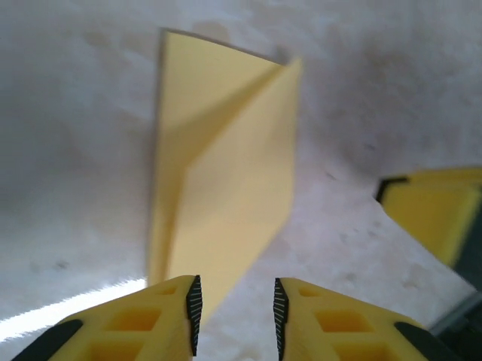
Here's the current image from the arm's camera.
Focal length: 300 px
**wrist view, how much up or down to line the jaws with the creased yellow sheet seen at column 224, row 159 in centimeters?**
Measured in the wrist cam image, the creased yellow sheet seen at column 224, row 159's vertical distance from the end effector's aim line is 0.8 cm up.

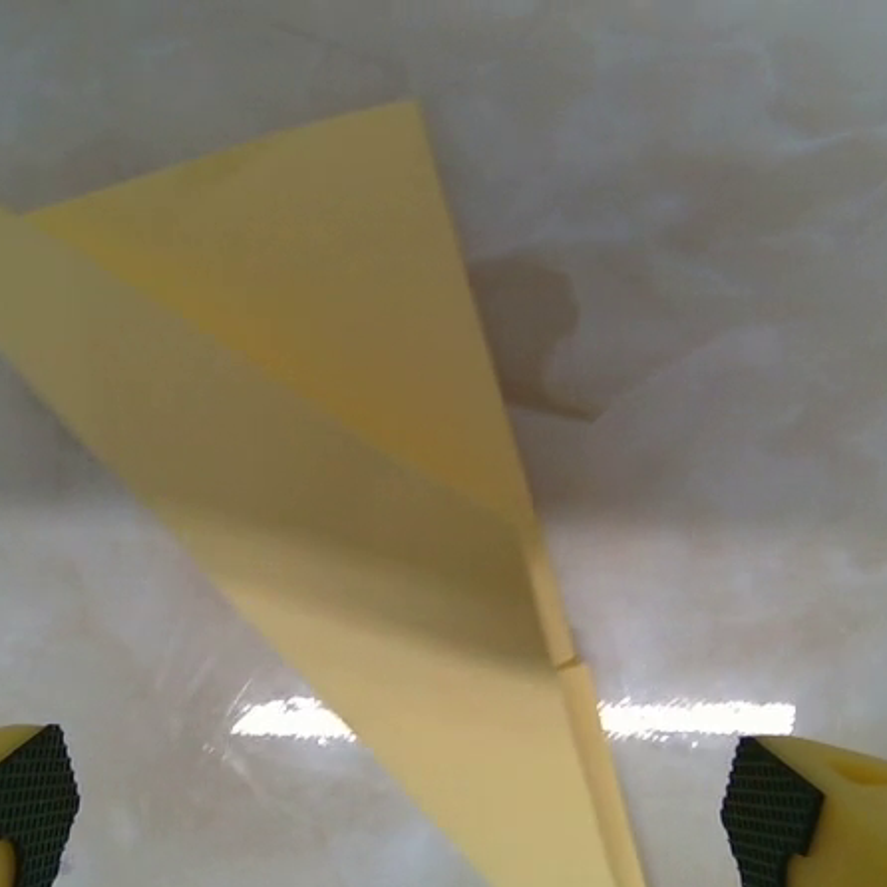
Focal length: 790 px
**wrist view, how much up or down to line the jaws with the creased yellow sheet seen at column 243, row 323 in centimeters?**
Measured in the wrist cam image, the creased yellow sheet seen at column 243, row 323's vertical distance from the end effector's aim line is 3.9 cm up.

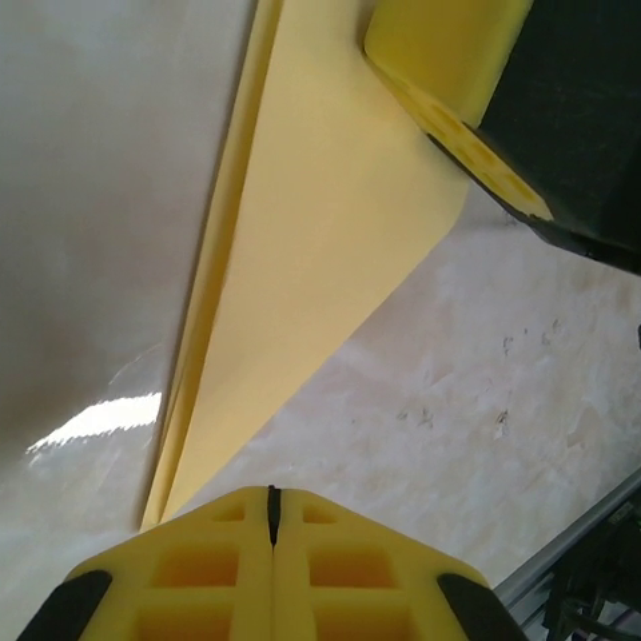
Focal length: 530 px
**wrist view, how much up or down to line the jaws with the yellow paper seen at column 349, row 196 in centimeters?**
Measured in the wrist cam image, the yellow paper seen at column 349, row 196's vertical distance from the end effector's aim line is 4.1 cm up.

